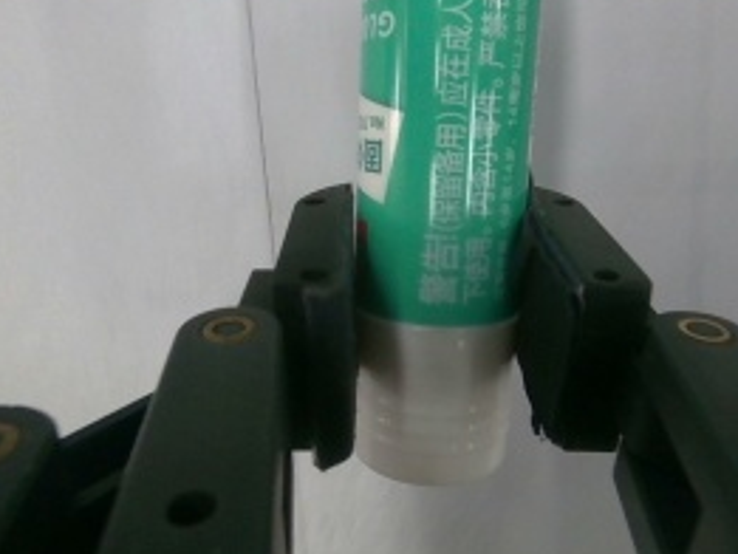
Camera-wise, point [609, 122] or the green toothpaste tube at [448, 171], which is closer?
green toothpaste tube at [448, 171]
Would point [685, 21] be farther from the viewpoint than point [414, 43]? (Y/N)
Y
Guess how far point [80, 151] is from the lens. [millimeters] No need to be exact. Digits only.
138
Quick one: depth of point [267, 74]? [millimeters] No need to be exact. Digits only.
132
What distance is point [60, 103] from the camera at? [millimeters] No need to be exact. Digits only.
137
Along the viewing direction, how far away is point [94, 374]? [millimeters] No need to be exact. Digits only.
148
